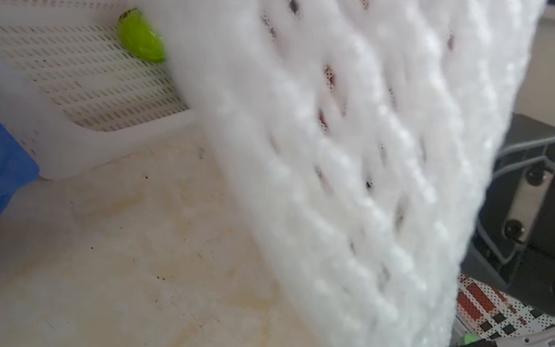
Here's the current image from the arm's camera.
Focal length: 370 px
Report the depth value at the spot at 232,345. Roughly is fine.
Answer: It's roughly 40 centimetres from the lens.
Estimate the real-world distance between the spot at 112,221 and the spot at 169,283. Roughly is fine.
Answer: Roughly 8 centimetres.
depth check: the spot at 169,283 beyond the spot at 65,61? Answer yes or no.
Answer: no
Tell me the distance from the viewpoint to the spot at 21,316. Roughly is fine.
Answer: 34 centimetres, roughly.
